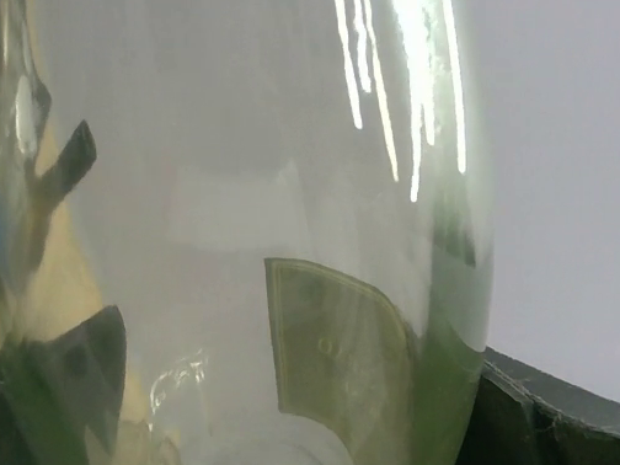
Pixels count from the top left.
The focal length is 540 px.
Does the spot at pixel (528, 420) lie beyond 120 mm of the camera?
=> No
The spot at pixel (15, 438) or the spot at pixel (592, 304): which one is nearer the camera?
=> The spot at pixel (15, 438)
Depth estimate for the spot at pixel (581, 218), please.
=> Around 609 mm
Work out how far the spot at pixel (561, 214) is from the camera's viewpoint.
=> Around 609 mm
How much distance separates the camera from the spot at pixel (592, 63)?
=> Around 571 mm
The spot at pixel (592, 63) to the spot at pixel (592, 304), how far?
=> Around 260 mm
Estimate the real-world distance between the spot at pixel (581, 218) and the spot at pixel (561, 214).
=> Around 21 mm
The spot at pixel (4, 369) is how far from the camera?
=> Around 96 mm
